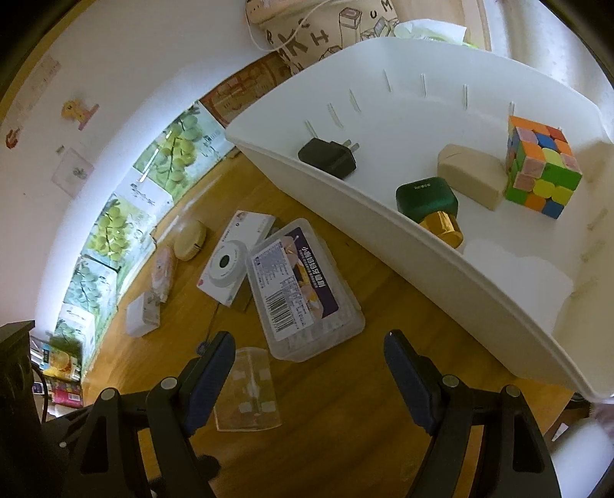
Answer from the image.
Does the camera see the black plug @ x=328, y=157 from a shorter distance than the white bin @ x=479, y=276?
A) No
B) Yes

A)

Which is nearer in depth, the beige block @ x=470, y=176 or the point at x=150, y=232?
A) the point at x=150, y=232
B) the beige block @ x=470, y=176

B)

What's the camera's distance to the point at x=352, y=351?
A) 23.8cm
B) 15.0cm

B)

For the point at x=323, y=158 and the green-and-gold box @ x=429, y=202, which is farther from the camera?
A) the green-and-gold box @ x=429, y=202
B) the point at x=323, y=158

B)

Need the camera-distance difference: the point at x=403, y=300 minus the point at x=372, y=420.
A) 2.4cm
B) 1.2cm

A)

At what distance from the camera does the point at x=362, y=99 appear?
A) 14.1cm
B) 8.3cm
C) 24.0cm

C)

